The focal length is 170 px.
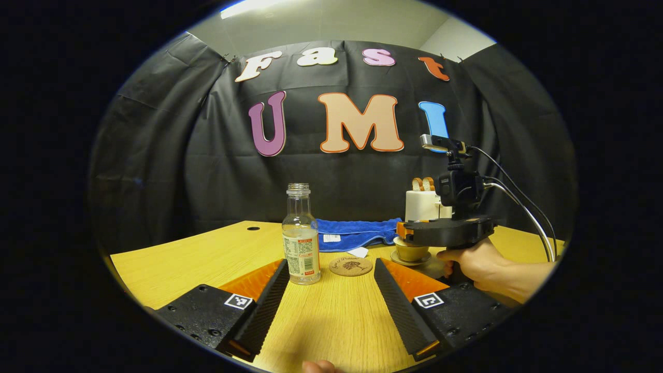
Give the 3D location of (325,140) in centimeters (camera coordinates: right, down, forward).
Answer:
(-2.2, -22.6, 64.3)

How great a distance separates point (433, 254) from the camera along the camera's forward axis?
1.073 feet

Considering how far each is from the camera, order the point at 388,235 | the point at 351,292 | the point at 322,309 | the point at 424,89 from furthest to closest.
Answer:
the point at 424,89
the point at 388,235
the point at 351,292
the point at 322,309

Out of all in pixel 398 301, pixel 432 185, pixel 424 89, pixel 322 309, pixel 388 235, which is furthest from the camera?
pixel 424 89

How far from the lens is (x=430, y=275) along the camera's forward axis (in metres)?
0.24

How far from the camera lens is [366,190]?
0.65m

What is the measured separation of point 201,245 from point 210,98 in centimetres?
94.2

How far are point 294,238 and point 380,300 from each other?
179mm

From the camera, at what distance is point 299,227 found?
0.804 ft

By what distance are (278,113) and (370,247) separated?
668 millimetres

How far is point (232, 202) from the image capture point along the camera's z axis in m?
0.73

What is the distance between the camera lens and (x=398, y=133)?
609 mm

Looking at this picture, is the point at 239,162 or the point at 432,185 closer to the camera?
the point at 432,185

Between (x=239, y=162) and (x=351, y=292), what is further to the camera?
(x=239, y=162)

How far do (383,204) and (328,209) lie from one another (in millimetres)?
226

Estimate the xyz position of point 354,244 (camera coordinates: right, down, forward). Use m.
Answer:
(0.065, 0.171, 0.428)

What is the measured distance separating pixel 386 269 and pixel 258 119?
0.83 metres

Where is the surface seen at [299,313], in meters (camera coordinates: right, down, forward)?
(-0.044, 0.200, 0.171)

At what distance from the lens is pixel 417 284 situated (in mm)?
89

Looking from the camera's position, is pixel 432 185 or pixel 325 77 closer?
pixel 432 185

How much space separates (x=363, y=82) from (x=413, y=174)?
1.716 feet

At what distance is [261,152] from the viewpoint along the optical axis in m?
0.71

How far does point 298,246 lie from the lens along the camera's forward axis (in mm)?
241
